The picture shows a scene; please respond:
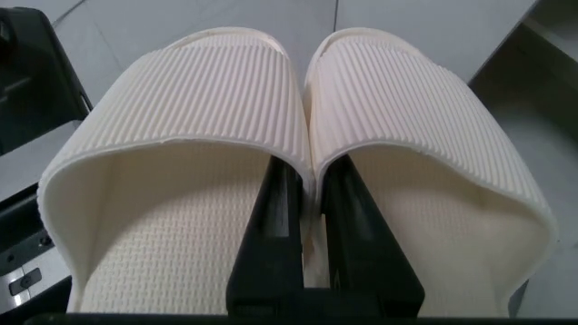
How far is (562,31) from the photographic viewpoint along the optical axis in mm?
337

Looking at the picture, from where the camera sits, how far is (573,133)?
0.508 m

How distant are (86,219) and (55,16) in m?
1.291

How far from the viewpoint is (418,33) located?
41.8 centimetres

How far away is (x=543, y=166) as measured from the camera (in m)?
0.499

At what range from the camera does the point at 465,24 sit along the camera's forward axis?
349 millimetres

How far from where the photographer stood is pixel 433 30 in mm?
395

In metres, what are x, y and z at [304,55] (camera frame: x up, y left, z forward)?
(0.291, -0.042, 0.801)

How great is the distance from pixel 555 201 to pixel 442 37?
340 millimetres

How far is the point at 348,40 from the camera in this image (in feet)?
0.529

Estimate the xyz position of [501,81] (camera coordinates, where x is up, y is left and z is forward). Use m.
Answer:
(0.153, -0.399, 0.553)

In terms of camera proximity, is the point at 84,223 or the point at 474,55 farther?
the point at 474,55

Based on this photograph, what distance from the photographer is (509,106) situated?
1.763 ft

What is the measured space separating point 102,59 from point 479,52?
1016mm

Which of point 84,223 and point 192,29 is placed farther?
point 192,29

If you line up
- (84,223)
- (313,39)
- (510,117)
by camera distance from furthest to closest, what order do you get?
(313,39) → (510,117) → (84,223)

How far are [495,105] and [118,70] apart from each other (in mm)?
986

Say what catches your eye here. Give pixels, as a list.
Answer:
- white slippers (216, 99)
